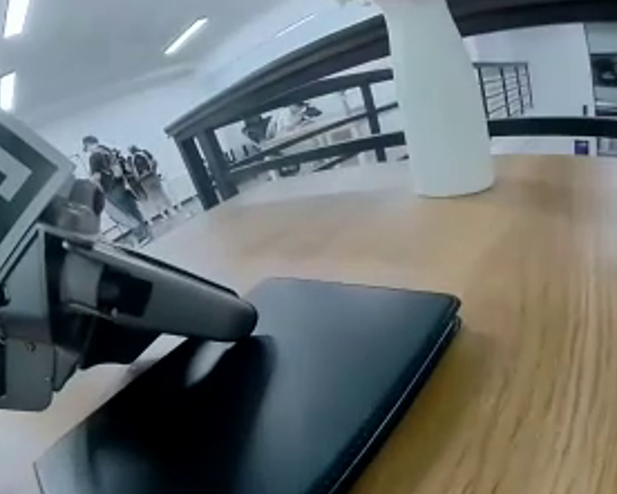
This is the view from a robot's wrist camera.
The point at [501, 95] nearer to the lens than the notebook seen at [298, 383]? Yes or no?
No.
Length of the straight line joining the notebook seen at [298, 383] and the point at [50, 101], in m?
About 5.587 m.
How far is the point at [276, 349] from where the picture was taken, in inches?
About 5.7 in.
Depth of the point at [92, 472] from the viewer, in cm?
About 9.9 cm from the camera.
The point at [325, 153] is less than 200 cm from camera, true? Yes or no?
Yes.
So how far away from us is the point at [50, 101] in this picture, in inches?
It's about 155.5 in away.
